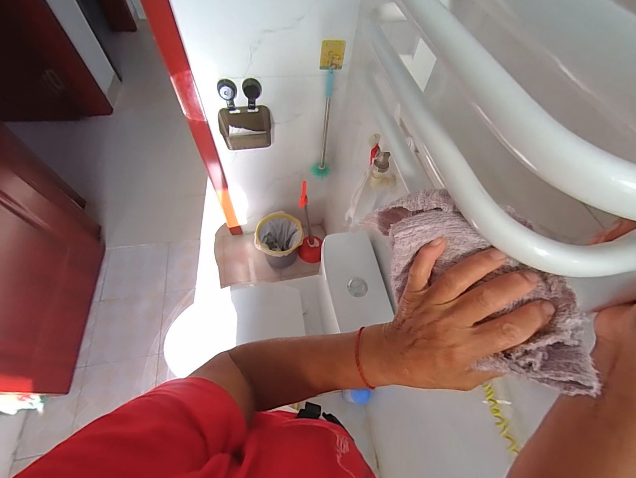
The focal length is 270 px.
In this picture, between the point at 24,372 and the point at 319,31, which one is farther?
the point at 24,372

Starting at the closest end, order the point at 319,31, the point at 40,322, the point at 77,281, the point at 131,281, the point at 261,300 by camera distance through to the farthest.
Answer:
the point at 319,31 < the point at 261,300 < the point at 40,322 < the point at 77,281 < the point at 131,281

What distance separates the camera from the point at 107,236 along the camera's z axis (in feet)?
5.336

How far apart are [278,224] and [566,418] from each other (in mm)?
1351

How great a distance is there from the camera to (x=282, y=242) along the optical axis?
5.124ft

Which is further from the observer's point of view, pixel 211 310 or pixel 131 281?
pixel 131 281

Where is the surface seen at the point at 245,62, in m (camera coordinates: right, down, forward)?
(-0.229, -0.554, 0.863)

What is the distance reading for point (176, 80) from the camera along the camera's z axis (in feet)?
2.776

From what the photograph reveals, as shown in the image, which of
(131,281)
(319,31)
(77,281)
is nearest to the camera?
(319,31)

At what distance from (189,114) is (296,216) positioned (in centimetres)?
72.5

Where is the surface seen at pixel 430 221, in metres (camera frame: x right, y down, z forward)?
(0.094, -0.015, 0.229)

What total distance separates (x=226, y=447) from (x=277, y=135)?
106.6 centimetres

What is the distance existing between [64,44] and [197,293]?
6.178ft

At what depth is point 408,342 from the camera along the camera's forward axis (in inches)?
9.50

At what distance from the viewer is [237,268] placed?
1.554 metres

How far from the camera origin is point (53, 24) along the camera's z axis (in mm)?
1687

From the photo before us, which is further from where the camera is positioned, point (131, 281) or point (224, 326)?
point (131, 281)

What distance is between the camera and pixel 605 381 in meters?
0.208

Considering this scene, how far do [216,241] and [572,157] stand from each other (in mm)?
1669

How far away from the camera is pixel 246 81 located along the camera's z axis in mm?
909

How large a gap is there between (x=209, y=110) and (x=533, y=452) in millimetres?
1116

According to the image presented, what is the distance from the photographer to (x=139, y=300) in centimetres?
143.9

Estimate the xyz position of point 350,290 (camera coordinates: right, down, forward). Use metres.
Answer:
(0.096, 0.150, 0.795)
